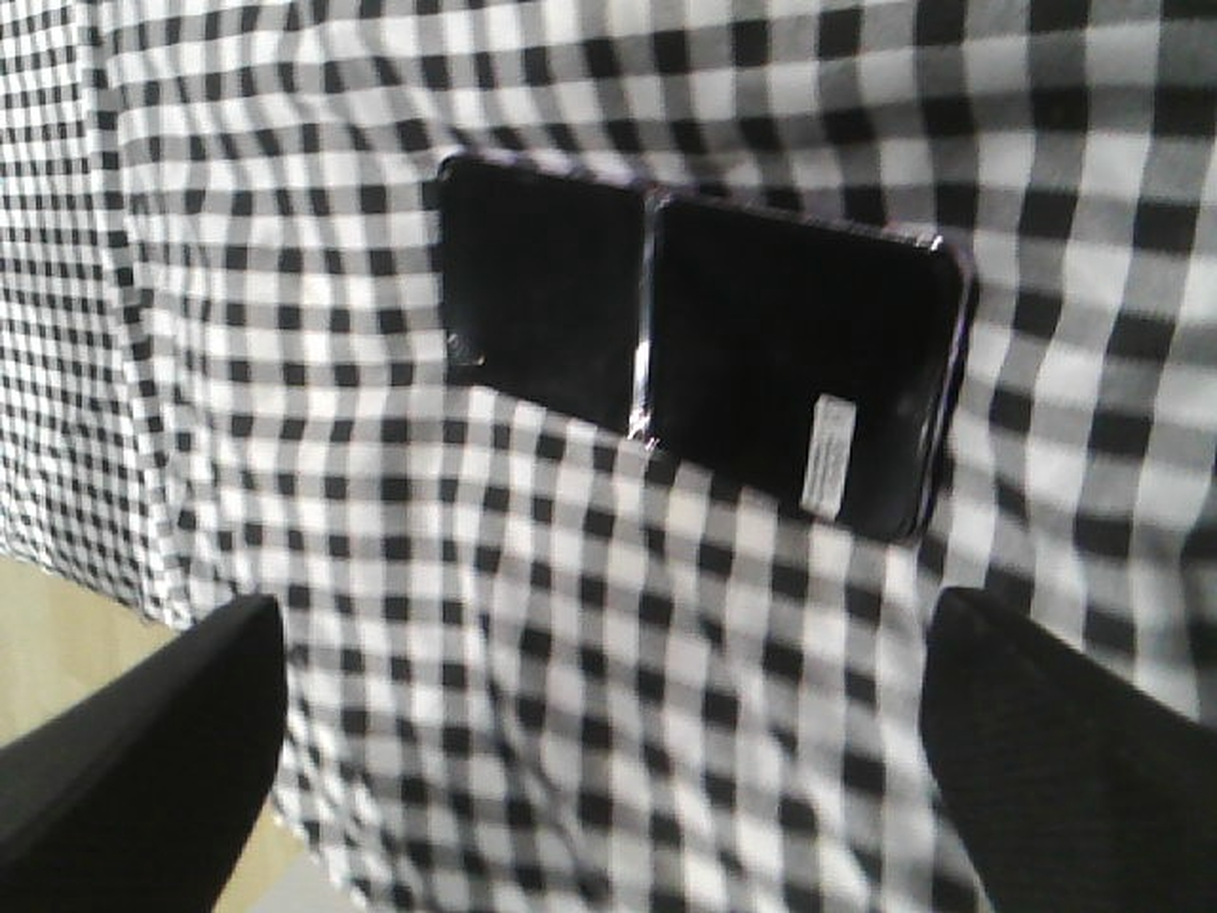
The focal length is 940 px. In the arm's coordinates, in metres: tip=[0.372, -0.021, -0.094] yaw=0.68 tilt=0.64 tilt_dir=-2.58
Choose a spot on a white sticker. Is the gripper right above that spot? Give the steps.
White sticker: pixel (828, 455)
Going straight down, the gripper lands at: (919, 443)
Error right in the picture ≈ -0.022 m
Error up in the picture ≈ -0.008 m
Picture right, in the arm's axes = (cos(yaw), sin(yaw)) = (cos(0.68), sin(0.68)) = (0.778, 0.629)
Picture up, in the arm's axes = (-sin(yaw), cos(yaw)) = (-0.629, 0.778)
Move = error right * picture right + error up * picture up = -0.022 * (0.778, 0.629) + (-0.008) * (-0.629, 0.778) = (-0.012, -0.020) m
Goal = tip + move = (0.372, -0.021) + (-0.012, -0.020) = (0.360, -0.041) m
Distance to move = sqrt((-0.012)^2 + (-0.020)^2) = 0.023 m
Lined up (within 0.02 m)? 0.023 >= 0.02, so no
